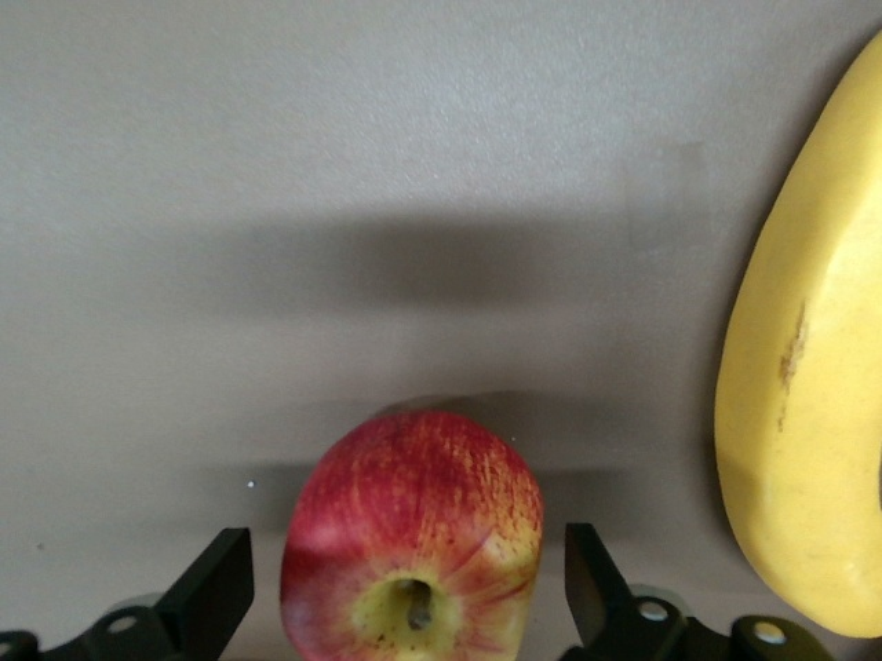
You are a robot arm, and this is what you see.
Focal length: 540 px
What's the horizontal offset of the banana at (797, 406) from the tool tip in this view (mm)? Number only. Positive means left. -99
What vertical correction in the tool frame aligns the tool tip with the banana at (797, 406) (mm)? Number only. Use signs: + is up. +47
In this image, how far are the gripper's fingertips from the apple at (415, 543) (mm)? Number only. 52
